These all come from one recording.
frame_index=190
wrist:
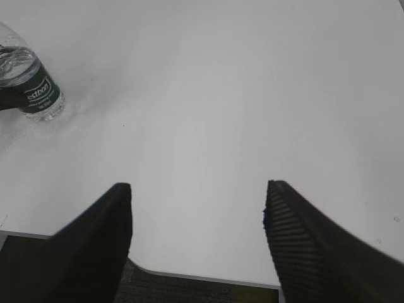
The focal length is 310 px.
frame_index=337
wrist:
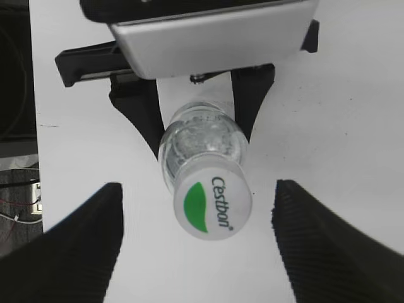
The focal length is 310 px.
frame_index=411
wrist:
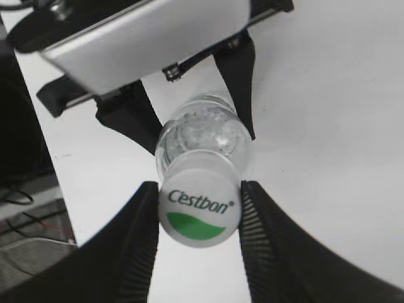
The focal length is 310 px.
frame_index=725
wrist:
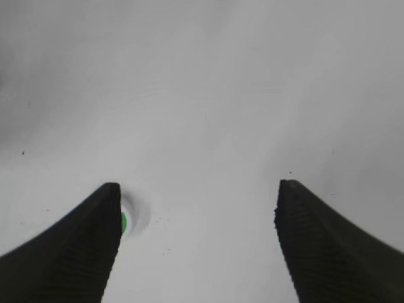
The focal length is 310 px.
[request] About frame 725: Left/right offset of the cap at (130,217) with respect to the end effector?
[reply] Just about 0.047 metres left.
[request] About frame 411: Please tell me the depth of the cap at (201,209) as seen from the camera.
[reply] The camera is 0.109 metres from the cap at (201,209).
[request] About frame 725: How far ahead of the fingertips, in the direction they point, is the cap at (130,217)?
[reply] It's 0.073 metres.
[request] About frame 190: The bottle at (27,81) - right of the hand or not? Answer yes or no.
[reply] No.
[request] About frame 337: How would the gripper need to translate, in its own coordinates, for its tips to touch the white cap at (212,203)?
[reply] Approximately 0.005 metres right, 0.000 metres up and 0.001 metres forward.
